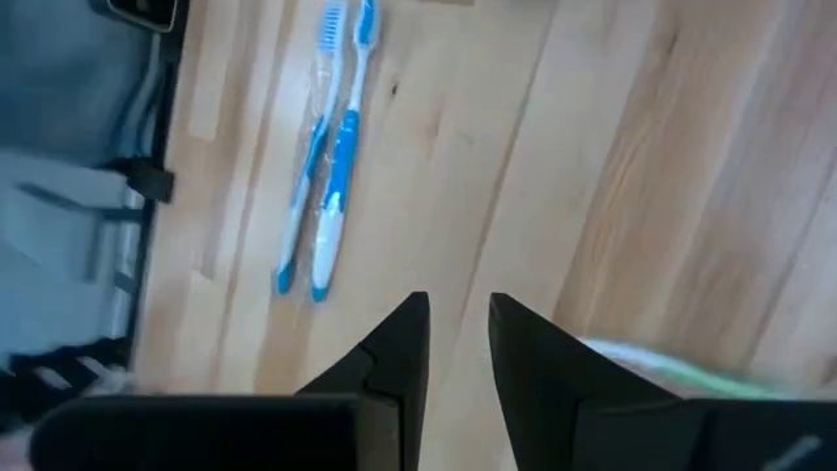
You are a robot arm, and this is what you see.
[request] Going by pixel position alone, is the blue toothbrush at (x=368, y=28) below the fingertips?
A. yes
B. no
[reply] B
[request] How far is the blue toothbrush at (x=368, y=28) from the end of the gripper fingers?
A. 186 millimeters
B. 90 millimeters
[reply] A
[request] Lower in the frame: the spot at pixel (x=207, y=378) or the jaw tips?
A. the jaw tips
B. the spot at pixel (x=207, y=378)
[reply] B
